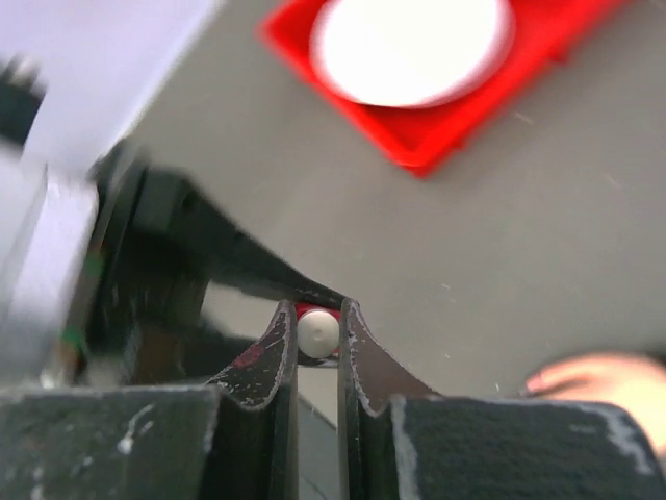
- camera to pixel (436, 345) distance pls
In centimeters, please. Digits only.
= 42.5
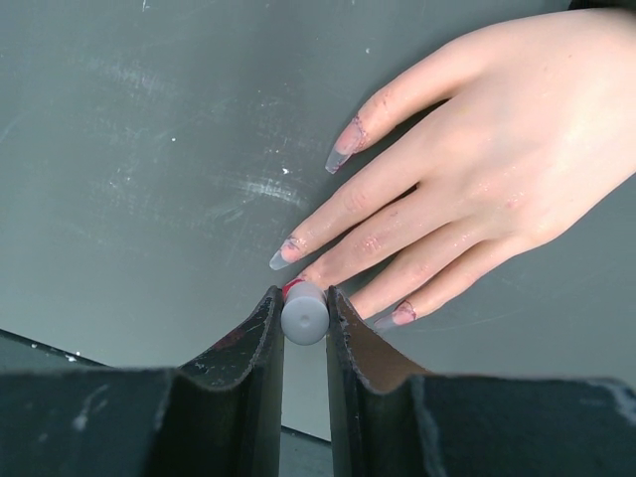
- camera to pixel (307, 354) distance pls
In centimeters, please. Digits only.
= 8.7
